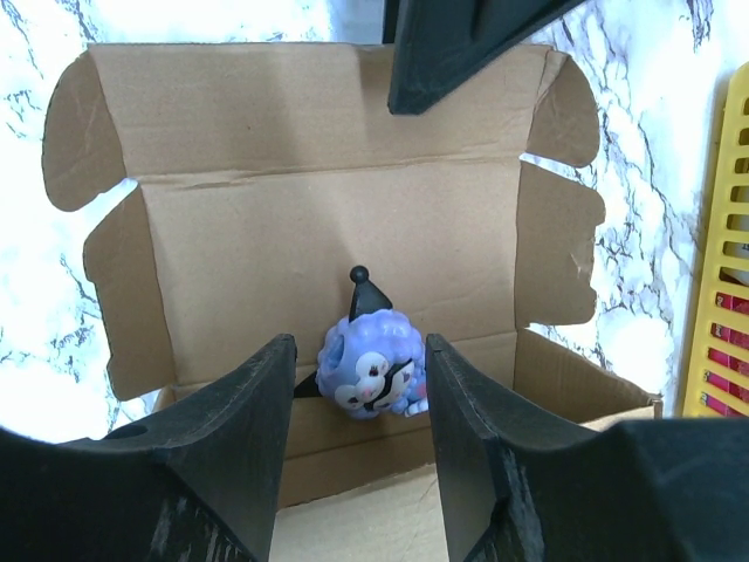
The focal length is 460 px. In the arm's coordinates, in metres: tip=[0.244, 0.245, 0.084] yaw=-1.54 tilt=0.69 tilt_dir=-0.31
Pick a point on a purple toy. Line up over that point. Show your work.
Purple toy: at (370, 360)
Where the gripper would land: (324, 293)
Offset right in the image ≈ 0.010 m
Offset up in the image ≈ -0.017 m
Image right, in the arm's axes = (cos(yaw), sin(yaw)) = (cos(-1.54), sin(-1.54)) = (0.031, -1.000)
Image up, in the arm's axes = (-sin(yaw), cos(yaw)) = (1.000, 0.031)
Move = offset right × image right + offset up × image up = 0.010 × (0.031, -1.000) + (-0.017) × (1.000, 0.031) = (-0.017, -0.011) m
New position = tip + move = (0.244, 0.245) + (-0.017, -0.011) = (0.227, 0.234) m
Distance to move = √((-0.017)² + (-0.011)²) = 0.02025 m
Lined up before moving (within 0.02 m)? 0.02025 ≥ 0.02, so no
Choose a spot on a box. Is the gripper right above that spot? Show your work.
Box: at (274, 166)
Where the gripper would land: (324, 293)
Offset right in the image ≈ -0.019 m
Offset up in the image ≈ 0.058 m
Image right, in the arm's axes = (cos(yaw), sin(yaw)) = (cos(-1.54), sin(-1.54)) = (0.031, -1.000)
Image up, in the arm's axes = (-sin(yaw), cos(yaw)) = (1.000, 0.031)
Move = offset right × image right + offset up × image up = -0.019 × (0.031, -1.000) + 0.058 × (1.000, 0.031) = (0.057, 0.021) m
New position = tip + move = (0.244, 0.245) + (0.057, 0.021) = (0.301, 0.266) m
Distance to move = √(0.057² + 0.021²) = 0.061 m
Lined up (within 0.02 m)? 0.061 ≥ 0.02, so no
